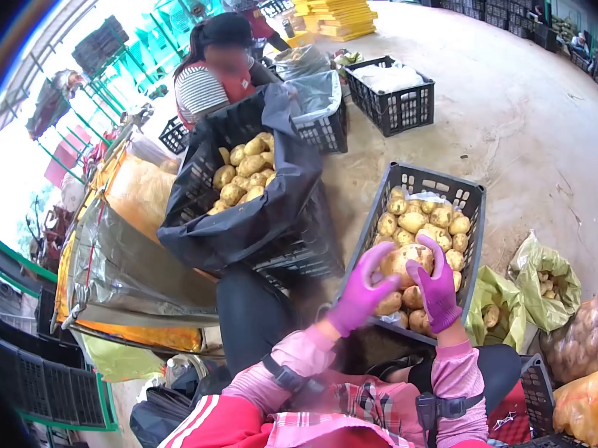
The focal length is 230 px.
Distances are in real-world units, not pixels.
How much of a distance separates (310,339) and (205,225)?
0.288 metres

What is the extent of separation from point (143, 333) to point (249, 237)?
65.8 centimetres

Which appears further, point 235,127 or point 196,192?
point 235,127

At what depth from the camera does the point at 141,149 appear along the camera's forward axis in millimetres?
742

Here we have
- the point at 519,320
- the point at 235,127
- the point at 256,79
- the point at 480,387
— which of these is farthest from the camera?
the point at 256,79

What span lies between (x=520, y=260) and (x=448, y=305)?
635 mm

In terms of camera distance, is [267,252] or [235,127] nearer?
[267,252]

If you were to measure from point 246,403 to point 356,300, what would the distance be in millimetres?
244

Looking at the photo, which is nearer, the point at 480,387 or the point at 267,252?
the point at 480,387

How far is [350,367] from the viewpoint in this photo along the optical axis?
69.1 centimetres

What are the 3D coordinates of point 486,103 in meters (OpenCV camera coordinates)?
(1.186, -0.834, 0.967)

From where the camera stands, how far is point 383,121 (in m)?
1.036

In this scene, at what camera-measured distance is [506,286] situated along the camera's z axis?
459mm

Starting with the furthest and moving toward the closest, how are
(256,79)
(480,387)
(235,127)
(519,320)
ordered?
(256,79) → (235,127) → (519,320) → (480,387)

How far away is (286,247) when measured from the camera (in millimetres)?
610

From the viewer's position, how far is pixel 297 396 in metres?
0.305

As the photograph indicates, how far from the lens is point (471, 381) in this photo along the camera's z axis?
210 mm

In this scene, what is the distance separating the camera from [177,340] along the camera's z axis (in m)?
0.812

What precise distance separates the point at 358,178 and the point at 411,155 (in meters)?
0.292

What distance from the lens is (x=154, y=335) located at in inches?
27.73

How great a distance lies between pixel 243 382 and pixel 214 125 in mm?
762

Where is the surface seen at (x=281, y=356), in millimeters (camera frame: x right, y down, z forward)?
(-32, 217, 331)

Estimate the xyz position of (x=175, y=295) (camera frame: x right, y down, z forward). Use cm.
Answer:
(-35.3, 19.2, 55.6)
